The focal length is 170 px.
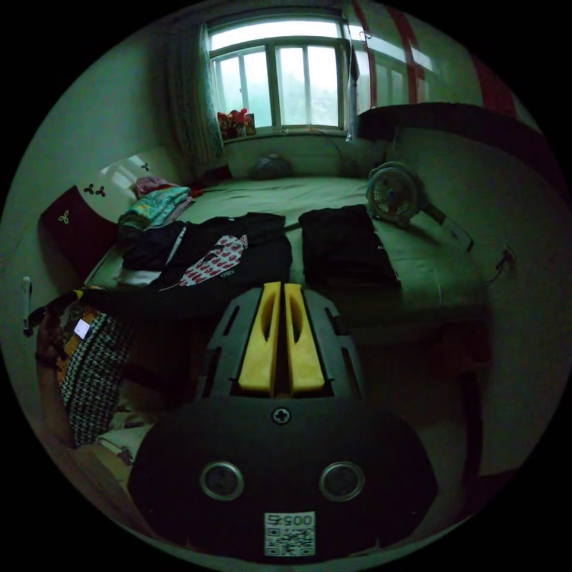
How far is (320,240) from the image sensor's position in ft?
1.718

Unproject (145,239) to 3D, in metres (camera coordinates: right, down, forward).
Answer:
(-0.746, -0.274, 0.670)

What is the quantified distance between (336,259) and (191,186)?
6.235 ft

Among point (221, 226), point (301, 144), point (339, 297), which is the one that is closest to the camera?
point (339, 297)

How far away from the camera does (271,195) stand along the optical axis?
1123mm

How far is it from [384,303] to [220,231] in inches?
31.26

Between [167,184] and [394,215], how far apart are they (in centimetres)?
177.2

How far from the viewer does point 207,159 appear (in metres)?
1.485

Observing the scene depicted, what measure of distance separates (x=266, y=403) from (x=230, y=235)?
81.9 centimetres

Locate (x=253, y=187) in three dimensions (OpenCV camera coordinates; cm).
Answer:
(-30.4, -93.0, 132.9)

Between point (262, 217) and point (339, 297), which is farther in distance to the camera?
point (262, 217)

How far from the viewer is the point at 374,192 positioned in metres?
0.747

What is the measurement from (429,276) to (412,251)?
0.482 ft

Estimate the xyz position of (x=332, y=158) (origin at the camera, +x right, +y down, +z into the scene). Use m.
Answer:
(0.499, -1.471, 1.484)

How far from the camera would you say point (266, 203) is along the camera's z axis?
1.004 meters

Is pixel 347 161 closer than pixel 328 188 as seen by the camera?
No

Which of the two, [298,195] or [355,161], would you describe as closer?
[298,195]

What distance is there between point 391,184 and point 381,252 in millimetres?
493

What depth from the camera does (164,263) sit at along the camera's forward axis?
0.655 m

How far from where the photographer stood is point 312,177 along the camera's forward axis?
1480 mm

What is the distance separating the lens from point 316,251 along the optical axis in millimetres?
498

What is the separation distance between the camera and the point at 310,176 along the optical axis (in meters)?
1.531

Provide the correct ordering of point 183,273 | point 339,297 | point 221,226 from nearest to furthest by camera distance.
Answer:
point 339,297, point 183,273, point 221,226
